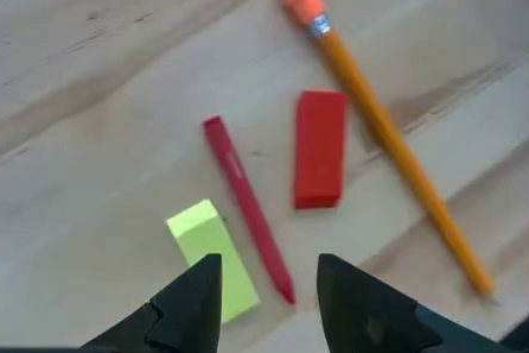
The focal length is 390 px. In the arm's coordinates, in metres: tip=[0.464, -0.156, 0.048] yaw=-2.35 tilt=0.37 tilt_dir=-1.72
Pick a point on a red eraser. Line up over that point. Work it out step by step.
Red eraser: at (322, 109)
Going straight down, the gripper lands at: (227, 237)
Gap right in the picture ≈ 0.041 m
Gap up in the picture ≈ 0.053 m
Picture right, in the arm's axes = (cos(yaw), sin(yaw)) = (cos(-2.35), sin(-2.35)) = (-0.703, -0.711)
Picture up, in the arm's axes = (-sin(yaw), cos(yaw)) = (0.711, -0.703)
Move = gap right · picture right + gap up · picture up = 0.041 · (-0.703, -0.711) + 0.053 · (0.711, -0.703) = (0.009, -0.066) m
Goal = tip + move = (0.464, -0.156) + (0.009, -0.066) = (0.473, -0.222) m
Distance to move = √(0.009² + (-0.066)²) = 0.067 m
Already lined up (within 0.02 m)? 0.067 ≥ 0.02, so no
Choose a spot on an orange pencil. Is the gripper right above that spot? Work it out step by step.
Orange pencil: at (342, 61)
Going straight down, the gripper lands at: (227, 237)
Gap right in the picture ≈ 0.049 m
Gap up in the picture ≈ 0.073 m
Picture right, in the arm's axes = (cos(yaw), sin(yaw)) = (cos(-2.35), sin(-2.35)) = (-0.703, -0.711)
Picture up, in the arm's axes = (-sin(yaw), cos(yaw)) = (0.711, -0.703)
Move = gap right · picture right + gap up · picture up = 0.049 · (-0.703, -0.711) + 0.073 · (0.711, -0.703) = (0.017, -0.086) m
Goal = tip + move = (0.464, -0.156) + (0.017, -0.086) = (0.481, -0.242) m
Distance to move = √(0.017² + (-0.086)²) = 0.088 m
Lined up (within 0.02 m)? 0.088 ≥ 0.02, so no
